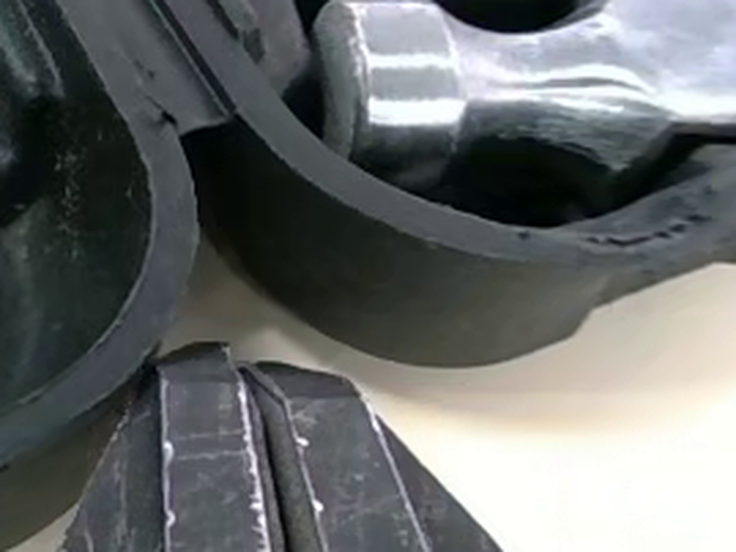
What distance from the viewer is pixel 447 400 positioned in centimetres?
13.6

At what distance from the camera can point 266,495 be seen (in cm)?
7.1

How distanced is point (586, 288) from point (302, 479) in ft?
0.178

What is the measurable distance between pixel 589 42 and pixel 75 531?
3.58 inches

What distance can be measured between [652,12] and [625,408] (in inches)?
1.91

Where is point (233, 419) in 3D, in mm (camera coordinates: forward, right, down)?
(79, -10, 11)

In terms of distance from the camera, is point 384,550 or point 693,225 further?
point 693,225

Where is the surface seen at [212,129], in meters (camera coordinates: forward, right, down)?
(0.114, -0.016, -0.015)

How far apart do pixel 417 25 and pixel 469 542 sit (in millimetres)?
76

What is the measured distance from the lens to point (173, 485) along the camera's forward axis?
0.071 meters

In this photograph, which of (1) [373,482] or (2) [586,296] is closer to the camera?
(1) [373,482]

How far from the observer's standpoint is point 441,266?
0.367 feet

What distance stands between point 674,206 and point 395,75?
34 mm

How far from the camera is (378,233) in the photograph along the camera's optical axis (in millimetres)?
112

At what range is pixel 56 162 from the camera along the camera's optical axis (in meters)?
0.121

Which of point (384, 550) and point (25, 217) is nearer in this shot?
point (384, 550)

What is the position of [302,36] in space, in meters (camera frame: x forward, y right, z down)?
(0.133, -0.008, -0.029)

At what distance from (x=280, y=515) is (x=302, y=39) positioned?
0.075m

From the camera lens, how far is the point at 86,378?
0.274ft

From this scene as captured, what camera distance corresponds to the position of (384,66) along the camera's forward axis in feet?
0.414

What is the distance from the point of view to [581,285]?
11.8 centimetres
